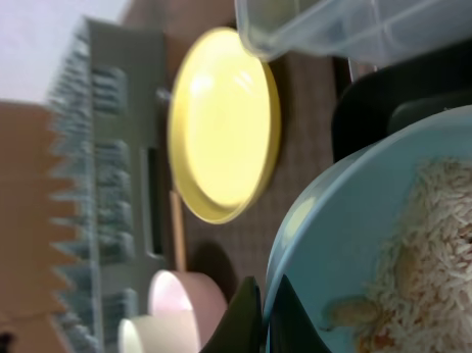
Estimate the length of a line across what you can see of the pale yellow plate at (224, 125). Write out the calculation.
Actual size ~ 18.0 cm
Edges: (224, 28), (224, 221)
Apparent size = 221 - 28 = 193 px
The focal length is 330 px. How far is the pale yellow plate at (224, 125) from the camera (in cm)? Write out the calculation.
Depth = focal length * actual size / apparent size = 330 * 18.0 / 193 = 30.8 cm
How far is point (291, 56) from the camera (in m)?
0.27
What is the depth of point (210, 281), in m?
0.36
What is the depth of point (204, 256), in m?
0.38
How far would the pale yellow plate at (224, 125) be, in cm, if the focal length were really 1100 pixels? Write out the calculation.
Depth = focal length * actual size / apparent size = 1100 * 18.0 / 193 = 102.6 cm
